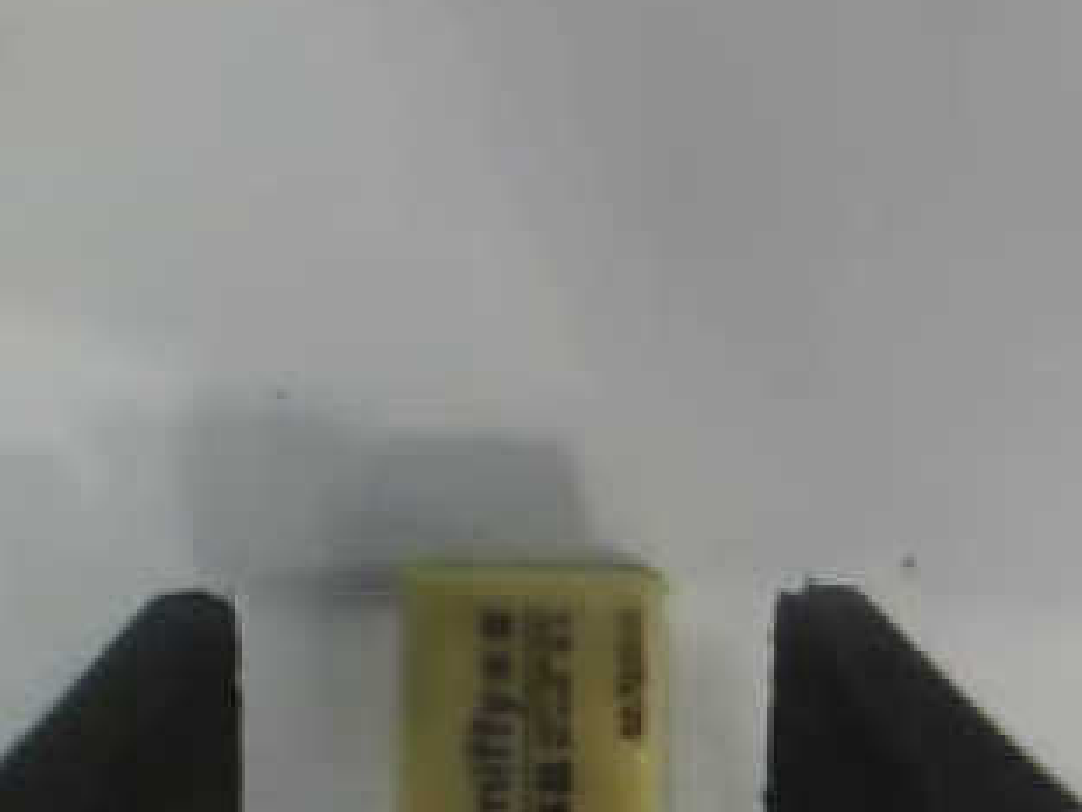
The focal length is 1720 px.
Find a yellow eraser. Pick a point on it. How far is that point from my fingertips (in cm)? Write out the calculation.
Where the fingertips would meet: pixel (508, 712), depth: about 12.0 cm
Yellow eraser: pixel (530, 768), depth: about 13.7 cm
Forward = object depth - fingertip depth = 13.7 - 12.0 = 1.7 cm
Right of the fingertips: about 0.2 cm
Down from the fingertips: about 0.9 cm
Distance = sqrt(forward^2 + right^2 + down^2) = sqrt(1.7^2 + 0.2^2 + 0.9^2) = 1.9 cm
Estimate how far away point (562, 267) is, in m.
0.152
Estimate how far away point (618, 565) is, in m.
0.150
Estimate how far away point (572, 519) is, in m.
0.151
